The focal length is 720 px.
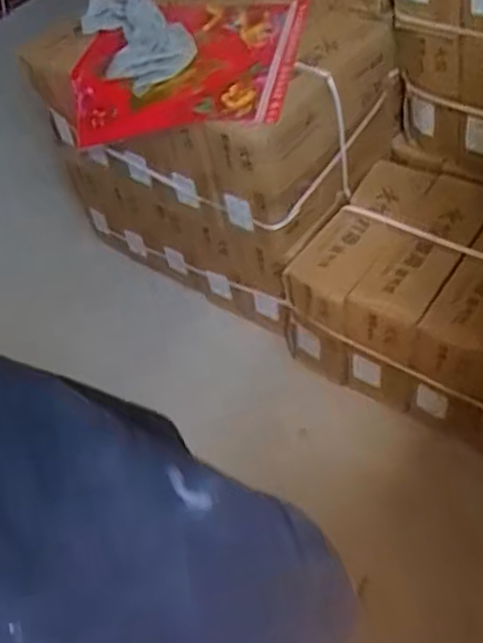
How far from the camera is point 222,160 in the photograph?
126.9 cm

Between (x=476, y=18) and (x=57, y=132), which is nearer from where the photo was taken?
(x=476, y=18)

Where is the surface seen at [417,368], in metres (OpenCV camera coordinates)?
(0.319, 0.084, 1.355)

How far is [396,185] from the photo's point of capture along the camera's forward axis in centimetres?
149.6

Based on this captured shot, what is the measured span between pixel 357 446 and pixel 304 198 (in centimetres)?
55.8

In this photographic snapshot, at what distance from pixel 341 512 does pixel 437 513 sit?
0.20 m

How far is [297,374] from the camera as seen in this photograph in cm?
160.8

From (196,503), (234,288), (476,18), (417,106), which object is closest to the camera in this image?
(196,503)

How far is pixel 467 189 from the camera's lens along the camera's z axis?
4.838ft

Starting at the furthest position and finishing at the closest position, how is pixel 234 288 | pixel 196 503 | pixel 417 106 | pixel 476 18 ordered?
pixel 234 288, pixel 417 106, pixel 476 18, pixel 196 503

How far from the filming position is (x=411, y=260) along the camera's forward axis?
1365mm

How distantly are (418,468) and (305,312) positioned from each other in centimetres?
39.5

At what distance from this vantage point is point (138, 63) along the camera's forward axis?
52.03 inches

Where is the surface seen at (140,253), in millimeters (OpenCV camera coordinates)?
(-250, -168, 1769)

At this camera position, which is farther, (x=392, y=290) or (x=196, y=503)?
(x=392, y=290)

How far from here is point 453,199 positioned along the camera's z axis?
1.49 metres

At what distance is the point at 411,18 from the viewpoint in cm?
133.3

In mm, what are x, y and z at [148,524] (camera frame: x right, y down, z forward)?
(-26, 57, 206)

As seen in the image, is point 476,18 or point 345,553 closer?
point 476,18

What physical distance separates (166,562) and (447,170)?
1.40 metres

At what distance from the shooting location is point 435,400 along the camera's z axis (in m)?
1.41

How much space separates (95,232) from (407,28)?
0.90 meters

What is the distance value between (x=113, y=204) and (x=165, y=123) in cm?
41.6
